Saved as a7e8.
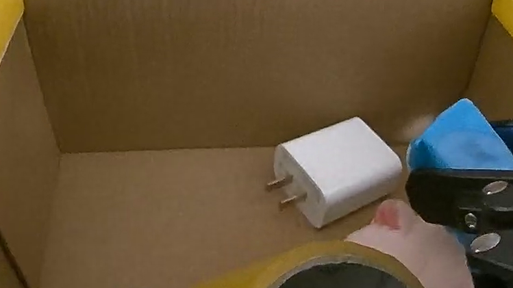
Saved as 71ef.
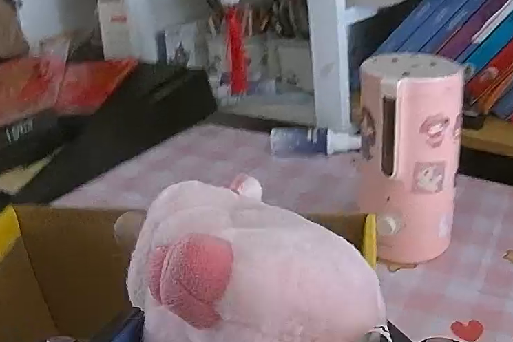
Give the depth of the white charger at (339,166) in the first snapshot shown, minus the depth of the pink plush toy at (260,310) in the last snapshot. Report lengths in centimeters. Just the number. 13.4
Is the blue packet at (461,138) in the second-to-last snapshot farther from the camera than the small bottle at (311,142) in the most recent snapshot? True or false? false
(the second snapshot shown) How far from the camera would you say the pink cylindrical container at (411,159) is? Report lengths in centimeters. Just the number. 36.8
